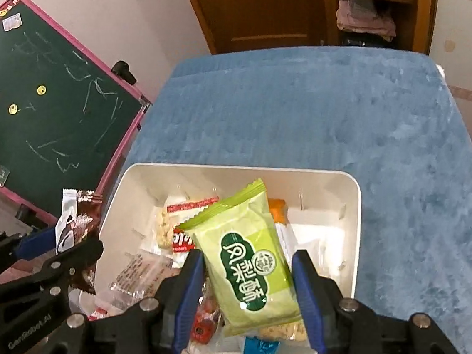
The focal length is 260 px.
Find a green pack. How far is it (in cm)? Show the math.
Position in the image: (234, 232)
Endpoints: (207, 270), (281, 248)
Size in pixels = √((281 − 207)² + (270 − 248)²) = 77 px
Physical size ≈ 3.7 cm
Distance from the camera = focal length × physical size / size in pixels = 260 × 3.7 / 77 = 12.5 cm
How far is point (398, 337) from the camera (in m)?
0.06
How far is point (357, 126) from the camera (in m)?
0.39
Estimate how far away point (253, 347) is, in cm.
22.2
